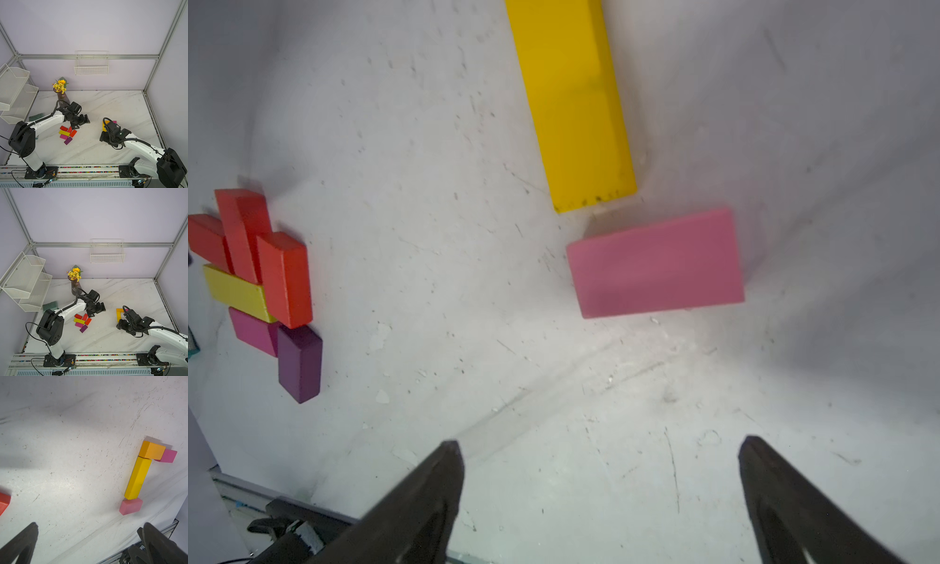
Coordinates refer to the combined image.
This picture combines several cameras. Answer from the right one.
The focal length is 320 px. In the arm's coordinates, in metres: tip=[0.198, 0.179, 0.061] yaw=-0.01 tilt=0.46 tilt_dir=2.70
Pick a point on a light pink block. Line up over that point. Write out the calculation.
Light pink block: at (658, 264)
Spot straight below the gripper: (648, 368)
Error right in the image ~ 0.007 m
Error up in the image ~ 0.049 m
Image right, in the arm's axes = (cos(yaw), sin(yaw)) = (cos(-0.01), sin(-0.01)) = (1.000, -0.010)
Image up, in the arm's axes = (-sin(yaw), cos(yaw)) = (0.010, 1.000)
Move = error right * image right + error up * image up = 0.007 * (1.000, -0.010) + 0.049 * (0.010, 1.000) = (0.007, 0.049) m
New position = tip + move = (0.198, 0.179) + (0.007, 0.049) = (0.205, 0.228) m
Length of the move = sqrt(0.007**2 + 0.049**2) = 0.049 m
Lined up to begin with (within 0.02 m)? 0.049 >= 0.02, so no
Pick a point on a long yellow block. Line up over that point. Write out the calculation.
Long yellow block: at (574, 102)
Spot straight below the gripper: (648, 368)
Error right in the image ~ -0.025 m
Error up in the image ~ 0.099 m
Image right, in the arm's axes = (cos(yaw), sin(yaw)) = (cos(-0.01), sin(-0.01)) = (1.000, -0.010)
Image up, in the arm's axes = (-sin(yaw), cos(yaw)) = (0.010, 1.000)
Move = error right * image right + error up * image up = -0.025 * (1.000, -0.010) + 0.099 * (0.010, 1.000) = (-0.024, 0.099) m
New position = tip + move = (0.198, 0.179) + (-0.024, 0.099) = (0.174, 0.278) m
Length of the move = sqrt((-0.024)**2 + 0.099**2) = 0.102 m
Lined up to begin with (within 0.02 m)? 0.102 >= 0.02, so no
